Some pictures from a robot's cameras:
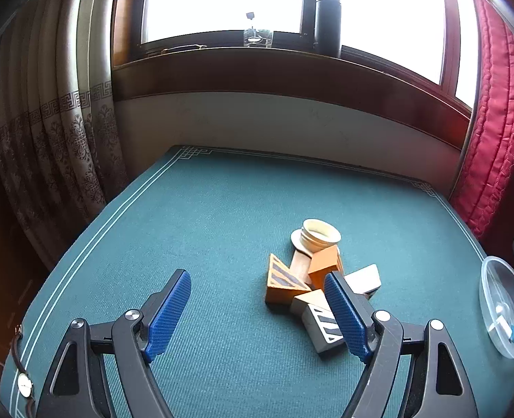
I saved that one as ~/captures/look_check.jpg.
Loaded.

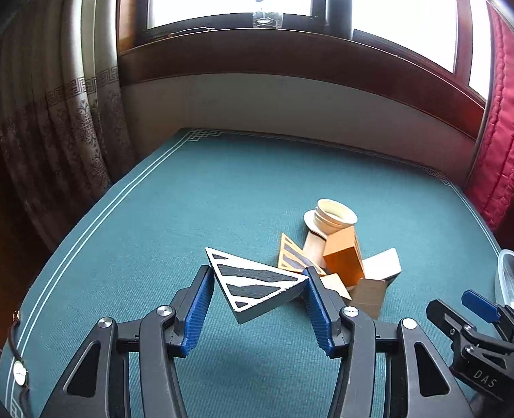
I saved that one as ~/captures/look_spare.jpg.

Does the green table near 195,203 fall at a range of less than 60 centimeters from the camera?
yes
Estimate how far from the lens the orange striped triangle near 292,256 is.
~17.3 centimeters
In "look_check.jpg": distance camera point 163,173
~40.2 centimeters
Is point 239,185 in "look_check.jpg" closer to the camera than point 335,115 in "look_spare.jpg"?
yes
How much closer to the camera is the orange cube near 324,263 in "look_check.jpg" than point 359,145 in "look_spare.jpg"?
27.8 centimeters
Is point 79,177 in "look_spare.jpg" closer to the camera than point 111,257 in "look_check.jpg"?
no
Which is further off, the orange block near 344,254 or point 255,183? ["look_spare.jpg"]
point 255,183
